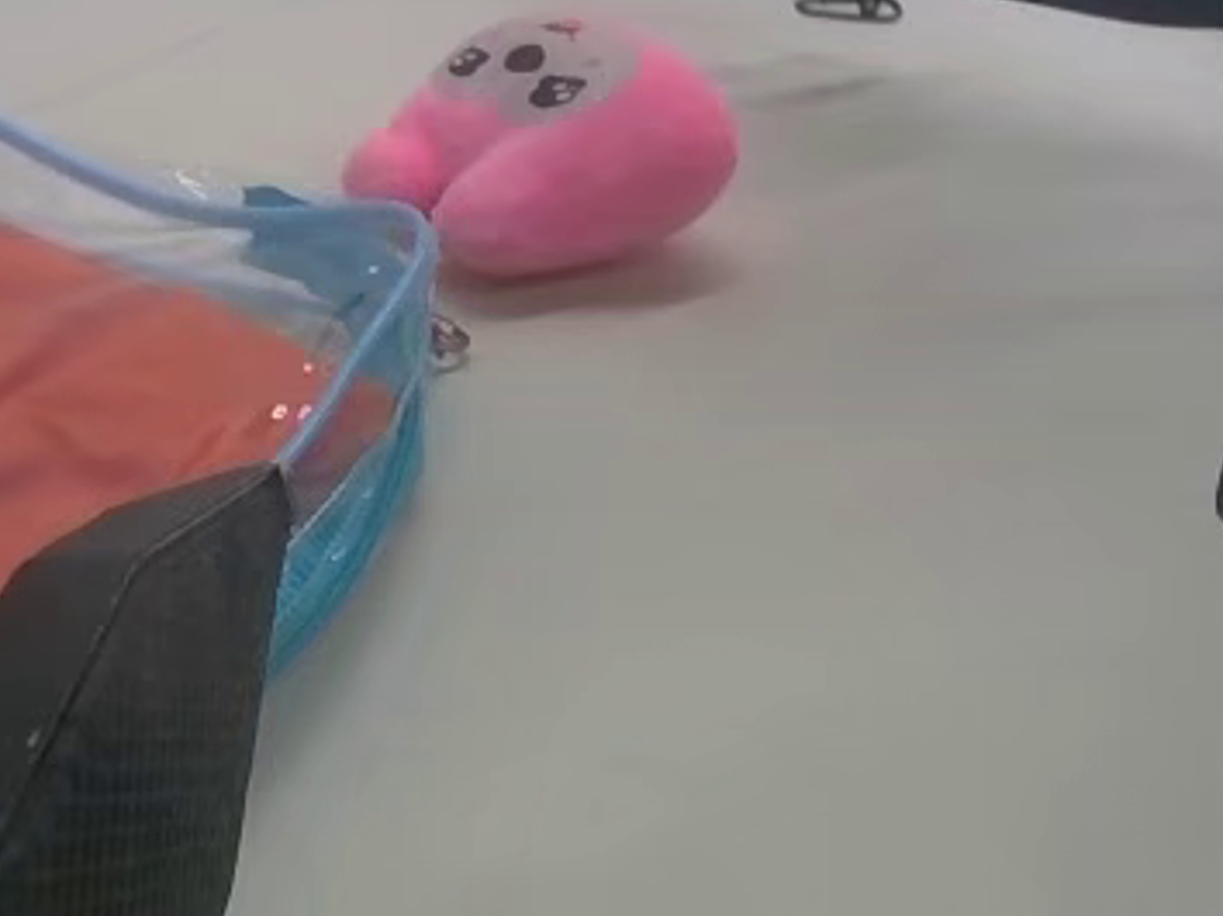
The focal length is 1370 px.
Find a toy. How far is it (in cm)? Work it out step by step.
Position in the image: (564, 143)
Endpoints: (450, 57), (641, 247)
Span in pixels = sqrt((641 - 450)^2 + (247 - 57)^2) = 269 px
True span: about 7.3 cm
Depth = focal length * true span / span in pixels = 1370 * 7.3 / 269 = 37.2 cm
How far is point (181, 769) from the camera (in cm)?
7.6
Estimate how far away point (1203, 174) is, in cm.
51.0
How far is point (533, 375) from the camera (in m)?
0.313
